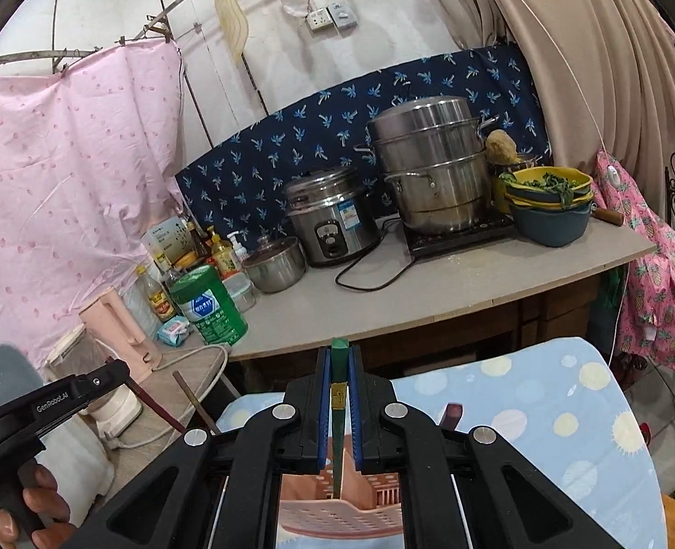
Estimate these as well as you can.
Could you estimate how far the point at (390, 346) is from the camera? (Unit: cm) No need to be exact. Say it as you would aloud. Sixty-six centimetres
Find the distance between the point at (295, 409) and the camera. (Unit: cm) No need to be exact. Say it as you would aloud. Eight centimetres
Which sits in front relative to the camera, the point at (470, 152) or the point at (564, 375)? The point at (564, 375)
